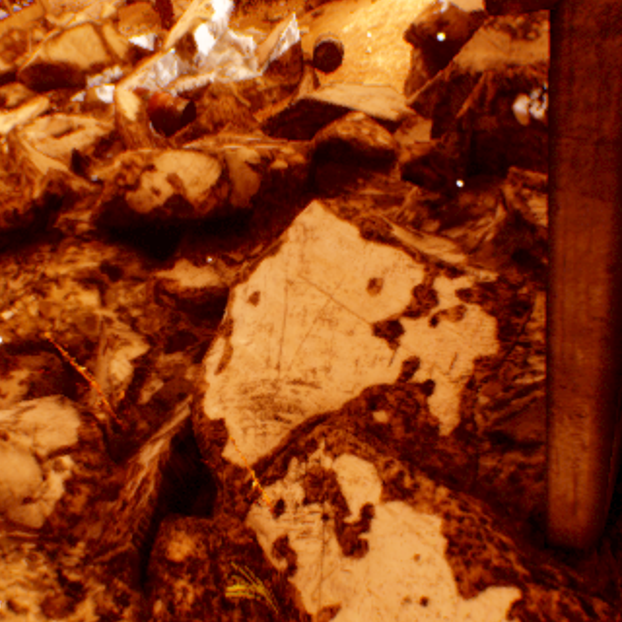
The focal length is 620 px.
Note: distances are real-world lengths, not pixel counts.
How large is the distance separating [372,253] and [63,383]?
2741mm

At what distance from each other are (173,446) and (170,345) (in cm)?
140

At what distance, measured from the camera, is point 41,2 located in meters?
27.9

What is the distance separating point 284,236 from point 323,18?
40.4 feet

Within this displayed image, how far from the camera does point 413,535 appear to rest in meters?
2.65

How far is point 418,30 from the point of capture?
877 centimetres

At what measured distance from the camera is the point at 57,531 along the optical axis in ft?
11.2

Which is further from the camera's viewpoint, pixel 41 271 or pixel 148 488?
pixel 41 271

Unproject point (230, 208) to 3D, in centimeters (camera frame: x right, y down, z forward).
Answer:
(-70, -84, 526)

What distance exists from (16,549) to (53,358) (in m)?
2.05

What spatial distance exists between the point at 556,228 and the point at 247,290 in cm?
259

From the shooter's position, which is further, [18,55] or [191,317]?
[18,55]

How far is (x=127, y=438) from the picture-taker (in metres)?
4.13

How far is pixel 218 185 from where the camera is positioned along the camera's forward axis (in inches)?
204

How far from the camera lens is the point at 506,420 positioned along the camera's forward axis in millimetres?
2985

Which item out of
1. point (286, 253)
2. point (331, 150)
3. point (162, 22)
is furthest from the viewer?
point (162, 22)

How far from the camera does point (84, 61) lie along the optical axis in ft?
37.7

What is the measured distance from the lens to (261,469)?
10.7ft

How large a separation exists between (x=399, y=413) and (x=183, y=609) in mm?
1410

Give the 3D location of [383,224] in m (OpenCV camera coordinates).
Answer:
(0.44, -0.52, 3.96)

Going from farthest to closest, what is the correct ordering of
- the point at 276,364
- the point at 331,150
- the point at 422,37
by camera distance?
the point at 422,37
the point at 331,150
the point at 276,364

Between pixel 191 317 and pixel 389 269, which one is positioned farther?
pixel 191 317

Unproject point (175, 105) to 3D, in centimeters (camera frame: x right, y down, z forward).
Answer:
(-202, -298, 927)
